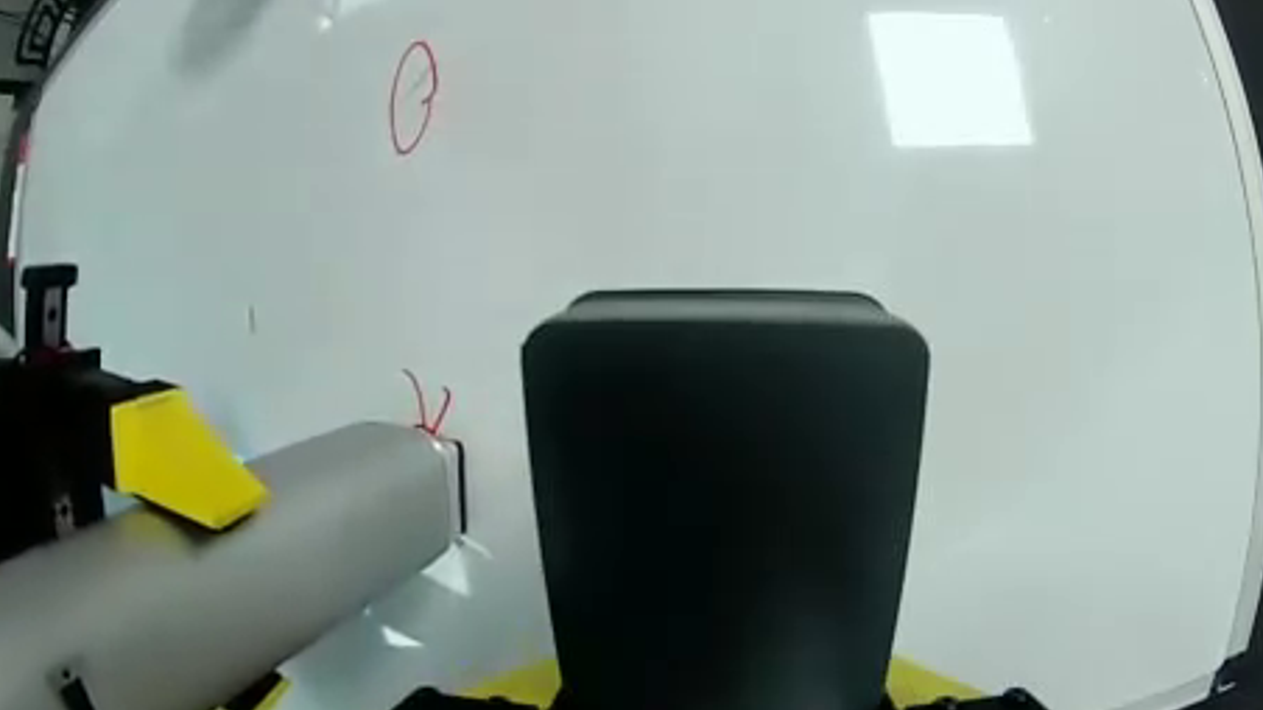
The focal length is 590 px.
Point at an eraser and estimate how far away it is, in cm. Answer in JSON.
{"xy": [722, 518], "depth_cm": 7.4}
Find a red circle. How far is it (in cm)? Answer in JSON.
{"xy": [417, 90], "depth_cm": 17.8}
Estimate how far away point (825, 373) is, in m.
0.067
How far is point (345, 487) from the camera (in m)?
0.141
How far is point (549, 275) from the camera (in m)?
0.189
